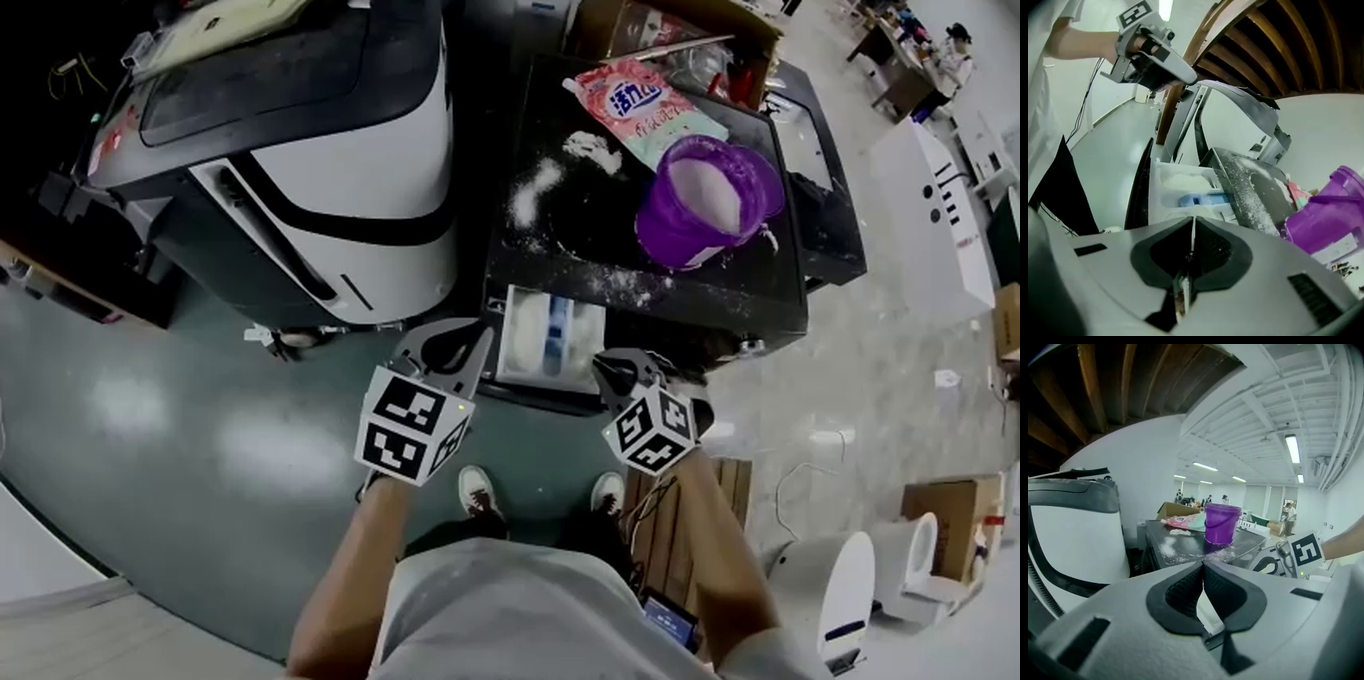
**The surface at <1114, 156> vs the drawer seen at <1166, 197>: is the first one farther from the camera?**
yes

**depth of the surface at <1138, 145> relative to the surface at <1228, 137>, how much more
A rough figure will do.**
~106 cm

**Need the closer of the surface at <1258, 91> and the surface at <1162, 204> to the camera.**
the surface at <1162, 204>

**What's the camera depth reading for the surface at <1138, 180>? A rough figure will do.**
~12 cm

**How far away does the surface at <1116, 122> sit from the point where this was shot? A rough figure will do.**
~174 cm

